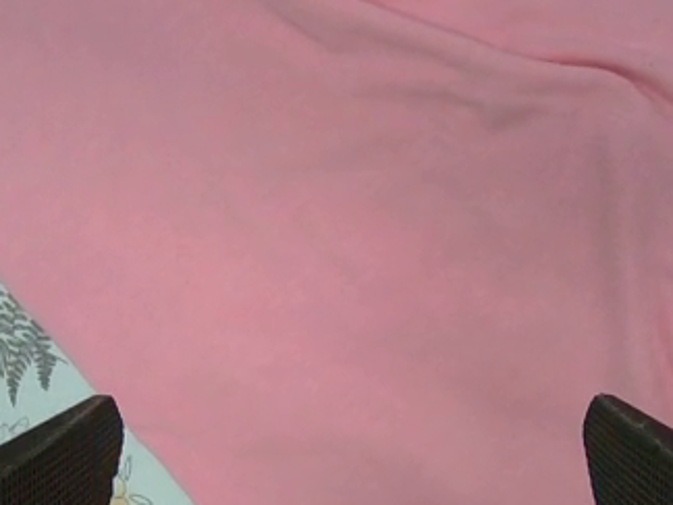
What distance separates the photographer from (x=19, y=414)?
361 millimetres

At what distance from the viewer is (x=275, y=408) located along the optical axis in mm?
315

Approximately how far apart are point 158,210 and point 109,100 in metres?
0.057

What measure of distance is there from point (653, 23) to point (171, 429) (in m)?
0.237

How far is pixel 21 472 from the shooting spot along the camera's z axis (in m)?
0.105

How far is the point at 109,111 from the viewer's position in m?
0.362

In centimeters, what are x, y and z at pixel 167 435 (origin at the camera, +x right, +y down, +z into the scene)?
(-6.9, 7.5, 33.2)

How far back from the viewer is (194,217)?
13.34 inches

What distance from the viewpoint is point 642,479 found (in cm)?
11.7

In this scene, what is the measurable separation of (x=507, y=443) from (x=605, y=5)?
15.7 centimetres

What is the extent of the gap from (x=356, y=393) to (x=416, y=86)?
11.7 cm

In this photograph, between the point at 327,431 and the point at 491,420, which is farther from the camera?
the point at 327,431

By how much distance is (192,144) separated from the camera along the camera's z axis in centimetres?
34.4

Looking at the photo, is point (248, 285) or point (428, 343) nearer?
point (428, 343)

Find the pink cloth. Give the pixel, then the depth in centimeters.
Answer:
(420, 217), 30.3 centimeters

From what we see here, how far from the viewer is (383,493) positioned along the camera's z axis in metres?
0.295

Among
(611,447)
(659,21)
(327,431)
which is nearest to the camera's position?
(611,447)

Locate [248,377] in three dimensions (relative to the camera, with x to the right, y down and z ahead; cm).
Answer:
(-3.5, 4.9, 32.1)
